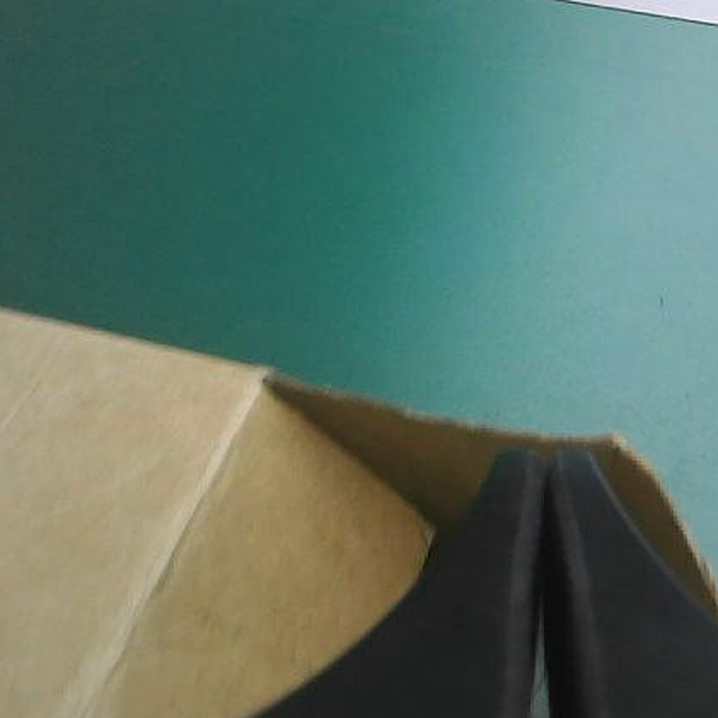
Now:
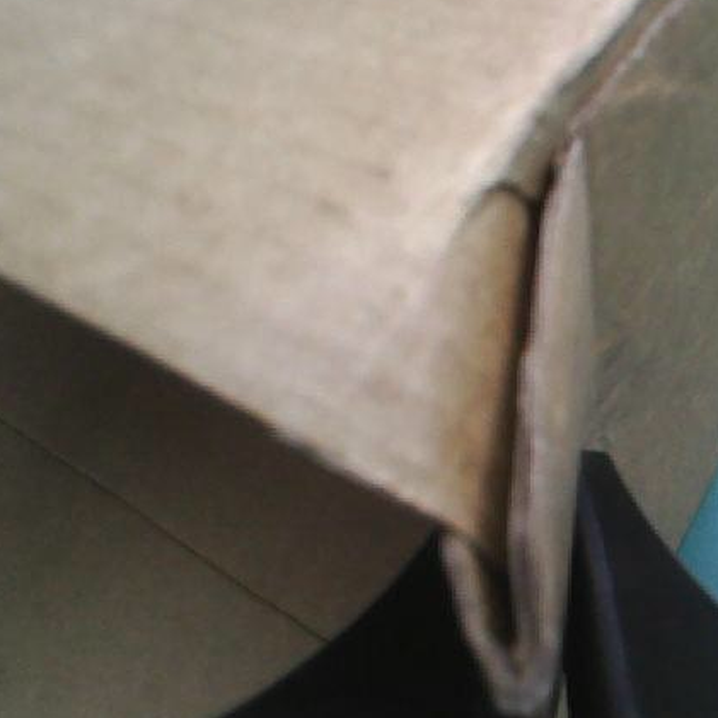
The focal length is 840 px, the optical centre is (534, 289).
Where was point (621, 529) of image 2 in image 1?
on the gripper
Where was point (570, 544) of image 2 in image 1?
on the gripper
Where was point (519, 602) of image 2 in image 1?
on the gripper
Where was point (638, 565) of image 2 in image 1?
on the gripper
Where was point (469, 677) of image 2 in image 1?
on the gripper
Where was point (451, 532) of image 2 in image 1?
on the gripper
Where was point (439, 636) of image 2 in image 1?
on the gripper
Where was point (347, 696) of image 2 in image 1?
on the gripper
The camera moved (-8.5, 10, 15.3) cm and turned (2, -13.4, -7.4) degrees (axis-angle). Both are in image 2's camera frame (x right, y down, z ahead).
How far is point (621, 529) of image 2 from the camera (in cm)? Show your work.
Match in image 1: it moves with the camera, so can't triangulate
Depth ≈ 9.5 cm
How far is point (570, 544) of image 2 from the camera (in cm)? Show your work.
Match in image 1: it moves with the camera, so can't triangulate
Depth ≈ 9.6 cm
